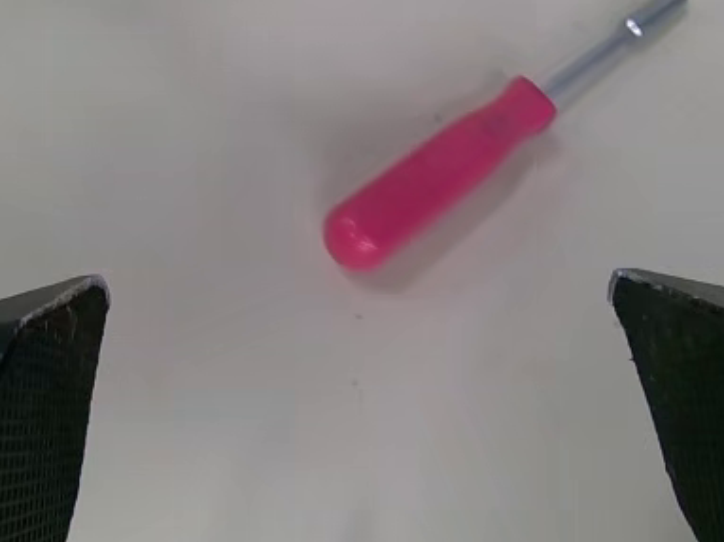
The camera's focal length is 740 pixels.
(1) Distance to the spot at [524, 34] exceeds distance to the spot at [373, 401] by how much? Answer in mm.
Solution: Approximately 57 millimeters
(2) Which of the spot at [473, 182] and the spot at [48, 352] is the camera farther from?
Solution: The spot at [473, 182]
(3) What distance is the spot at [284, 169] from the camera at? Answer in mm.
Solution: Approximately 223 millimeters
(4) distance from the spot at [284, 169] to the spot at [65, 465]? Answer in mm.
Solution: Approximately 153 millimeters
(5) depth of the spot at [624, 321]
Answer in mm.
Solution: Approximately 101 millimeters
(6) Estimate the distance from the camera to the spot at [65, 465]. Answer in mm.
Solution: Approximately 80 millimeters
(7) Distance of the spot at [373, 401] relative to the spot at [524, 34]? Answer in mm.
Solution: Approximately 142 millimeters
